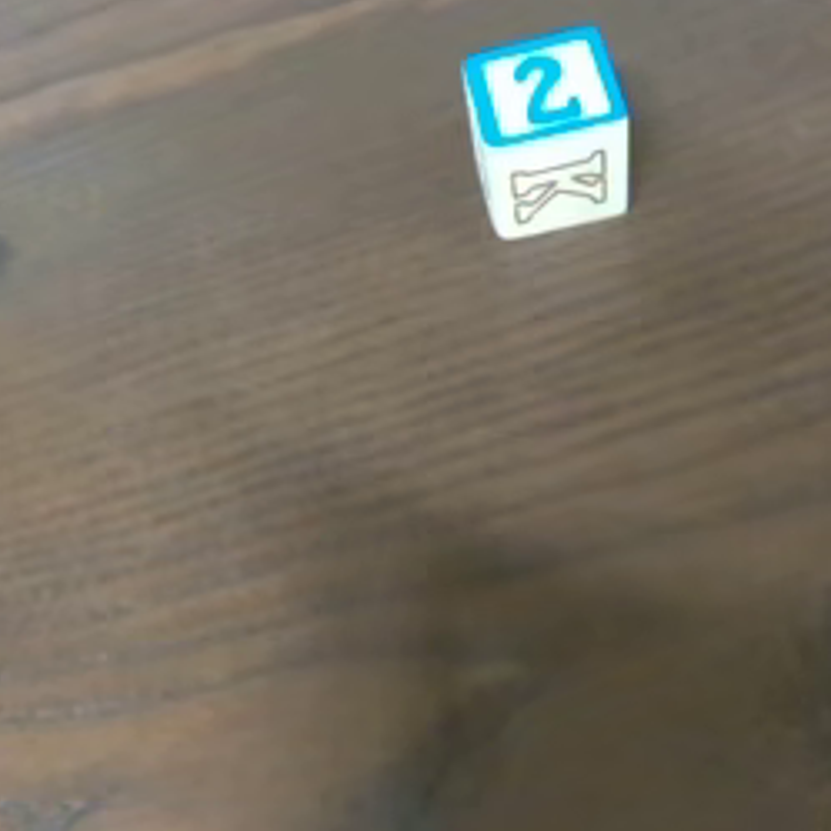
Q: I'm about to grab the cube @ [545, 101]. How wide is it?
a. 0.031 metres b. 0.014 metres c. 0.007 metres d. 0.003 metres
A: a
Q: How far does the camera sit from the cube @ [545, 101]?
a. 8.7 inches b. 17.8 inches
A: a
